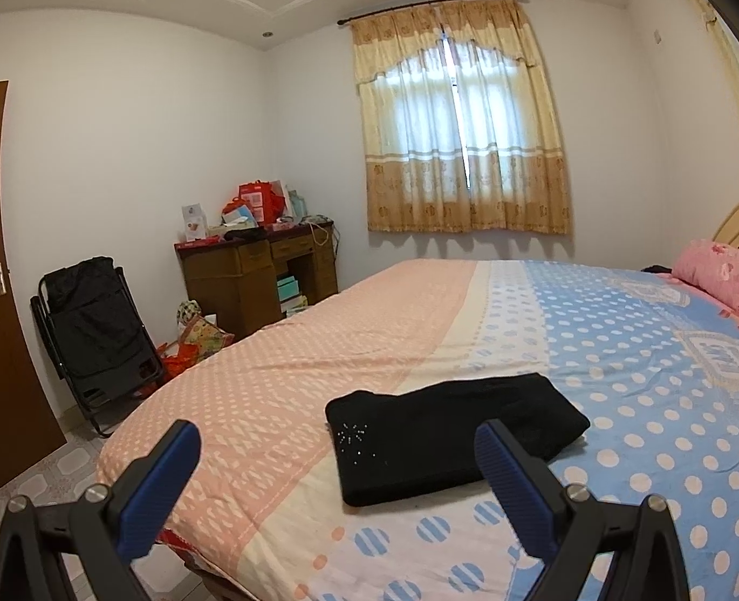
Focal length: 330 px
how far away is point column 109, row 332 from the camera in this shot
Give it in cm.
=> 133.2
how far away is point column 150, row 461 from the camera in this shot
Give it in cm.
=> 6.8
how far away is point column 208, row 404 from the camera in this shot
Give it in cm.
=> 42.9
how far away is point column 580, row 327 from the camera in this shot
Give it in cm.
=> 65.8
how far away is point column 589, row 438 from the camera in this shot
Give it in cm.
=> 32.0
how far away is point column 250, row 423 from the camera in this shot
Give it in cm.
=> 38.4
